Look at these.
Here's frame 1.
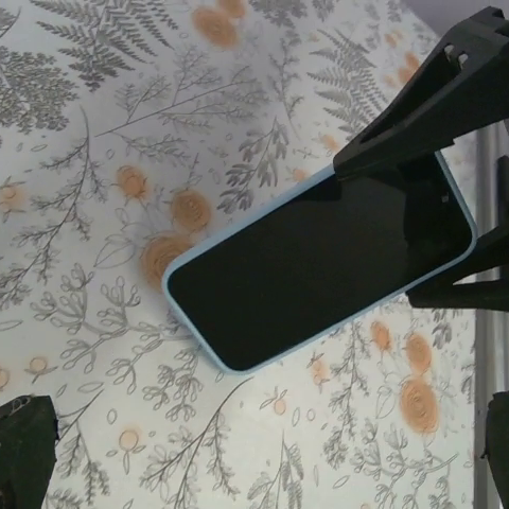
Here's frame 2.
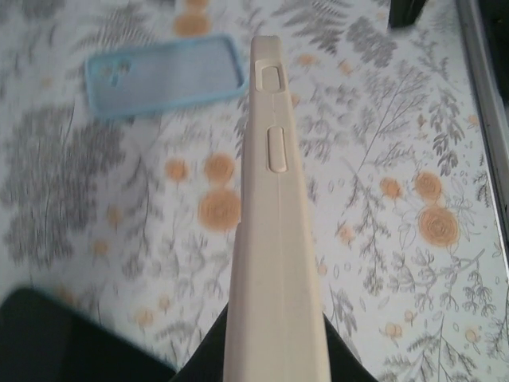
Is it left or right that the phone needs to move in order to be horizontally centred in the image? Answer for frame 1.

Left.

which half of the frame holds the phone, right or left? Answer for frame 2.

Left.

